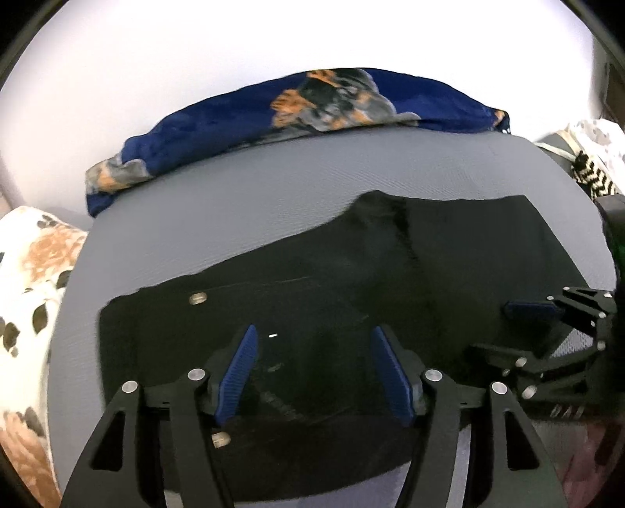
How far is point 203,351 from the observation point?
0.160 meters

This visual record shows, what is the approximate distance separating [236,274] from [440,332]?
18.1 cm

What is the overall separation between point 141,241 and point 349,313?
29.3 cm

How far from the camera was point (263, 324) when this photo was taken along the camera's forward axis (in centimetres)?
17.7

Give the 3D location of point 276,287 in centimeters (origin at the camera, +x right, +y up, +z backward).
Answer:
(-3.0, -1.9, -19.8)

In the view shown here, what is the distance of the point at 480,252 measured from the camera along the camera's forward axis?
0.714ft

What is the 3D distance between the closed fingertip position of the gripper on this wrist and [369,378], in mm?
61

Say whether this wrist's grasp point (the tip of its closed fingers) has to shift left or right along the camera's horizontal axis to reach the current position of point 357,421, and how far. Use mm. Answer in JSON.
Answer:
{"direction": "right", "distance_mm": 29}

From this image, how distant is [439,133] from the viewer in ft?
1.309

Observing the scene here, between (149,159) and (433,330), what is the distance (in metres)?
0.486

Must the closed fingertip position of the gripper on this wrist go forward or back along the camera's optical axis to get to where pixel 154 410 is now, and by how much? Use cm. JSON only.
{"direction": "back", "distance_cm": 7.2}

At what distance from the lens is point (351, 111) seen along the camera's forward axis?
1.190 feet

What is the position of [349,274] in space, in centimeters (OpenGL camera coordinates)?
(3.1, -0.8, -20.6)

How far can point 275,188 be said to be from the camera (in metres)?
0.307

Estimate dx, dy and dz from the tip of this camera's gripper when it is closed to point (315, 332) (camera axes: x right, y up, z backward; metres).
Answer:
(0.002, -0.015, -0.043)

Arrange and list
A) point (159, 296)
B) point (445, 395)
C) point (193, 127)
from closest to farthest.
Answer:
1. point (445, 395)
2. point (159, 296)
3. point (193, 127)

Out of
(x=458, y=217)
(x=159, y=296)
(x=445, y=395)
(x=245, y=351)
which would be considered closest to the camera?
(x=445, y=395)

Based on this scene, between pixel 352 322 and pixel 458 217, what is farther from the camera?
pixel 458 217

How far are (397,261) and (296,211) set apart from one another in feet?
0.429

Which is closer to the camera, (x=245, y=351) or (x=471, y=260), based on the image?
(x=245, y=351)

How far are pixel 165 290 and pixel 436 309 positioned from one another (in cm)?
24.0

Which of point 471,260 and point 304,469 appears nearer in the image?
point 304,469

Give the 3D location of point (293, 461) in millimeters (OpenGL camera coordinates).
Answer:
(-12, -127, -117)

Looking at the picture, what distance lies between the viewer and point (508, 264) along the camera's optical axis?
0.207 meters

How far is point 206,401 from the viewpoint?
0.064 m

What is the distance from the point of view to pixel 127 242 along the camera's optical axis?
10.93 inches

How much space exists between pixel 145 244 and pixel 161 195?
0.363 ft
